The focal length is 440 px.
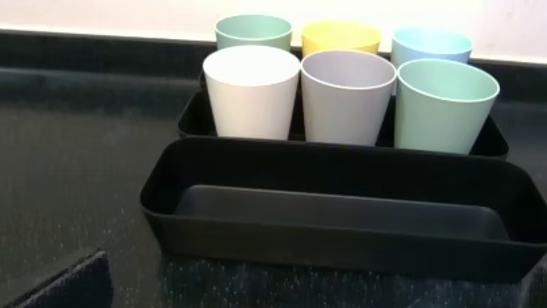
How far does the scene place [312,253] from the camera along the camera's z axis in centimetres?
30.8

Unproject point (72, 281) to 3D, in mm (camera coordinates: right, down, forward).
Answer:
(-40, 26, 90)

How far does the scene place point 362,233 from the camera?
287 mm

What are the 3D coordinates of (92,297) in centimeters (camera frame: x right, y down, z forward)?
(-3.9, 3.1, 9.8)

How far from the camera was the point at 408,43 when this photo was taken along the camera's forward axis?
1.612 ft

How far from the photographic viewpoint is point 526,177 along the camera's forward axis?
33.4cm

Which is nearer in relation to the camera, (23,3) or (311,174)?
(311,174)

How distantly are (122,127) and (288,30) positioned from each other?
21.2cm

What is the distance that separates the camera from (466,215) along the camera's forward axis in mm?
366

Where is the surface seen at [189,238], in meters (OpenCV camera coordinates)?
(-0.058, 0.059, 0.309)

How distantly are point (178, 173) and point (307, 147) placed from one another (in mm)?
109

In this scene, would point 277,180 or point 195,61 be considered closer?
point 277,180

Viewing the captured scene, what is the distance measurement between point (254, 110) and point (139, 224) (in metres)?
0.131

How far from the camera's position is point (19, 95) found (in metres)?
0.545

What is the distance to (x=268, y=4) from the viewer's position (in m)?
0.560

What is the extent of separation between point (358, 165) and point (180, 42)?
31.5 centimetres

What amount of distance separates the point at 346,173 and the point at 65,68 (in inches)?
16.94

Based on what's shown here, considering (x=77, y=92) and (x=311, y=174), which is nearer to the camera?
(x=311, y=174)

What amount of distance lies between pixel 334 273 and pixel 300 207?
2.78 inches

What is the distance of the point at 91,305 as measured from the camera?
97mm

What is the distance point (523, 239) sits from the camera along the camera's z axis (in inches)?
12.81
